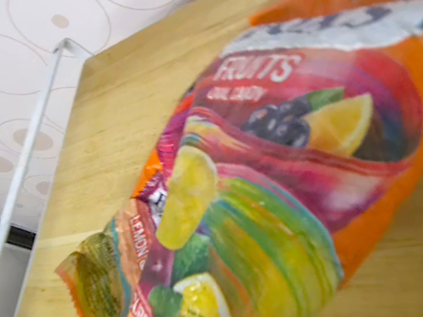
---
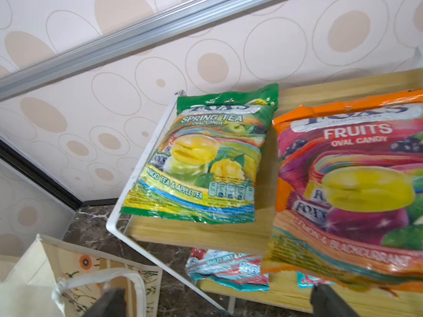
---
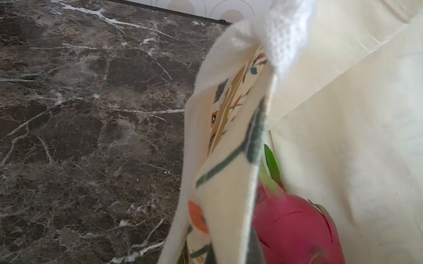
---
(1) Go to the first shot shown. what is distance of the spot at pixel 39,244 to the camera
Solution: approx. 265 mm
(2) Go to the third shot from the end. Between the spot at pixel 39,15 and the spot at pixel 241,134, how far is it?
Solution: approx. 408 mm
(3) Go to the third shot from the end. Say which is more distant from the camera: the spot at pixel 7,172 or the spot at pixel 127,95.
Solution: the spot at pixel 7,172
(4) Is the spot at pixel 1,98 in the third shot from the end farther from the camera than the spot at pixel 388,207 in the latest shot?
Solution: yes
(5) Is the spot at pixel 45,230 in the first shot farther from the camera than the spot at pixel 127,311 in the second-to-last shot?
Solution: no
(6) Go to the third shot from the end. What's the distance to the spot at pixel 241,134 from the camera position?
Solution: approx. 103 mm
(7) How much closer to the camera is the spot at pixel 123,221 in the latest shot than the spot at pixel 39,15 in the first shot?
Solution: 137 mm
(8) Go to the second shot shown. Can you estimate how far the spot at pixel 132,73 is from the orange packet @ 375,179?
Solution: approx. 450 mm
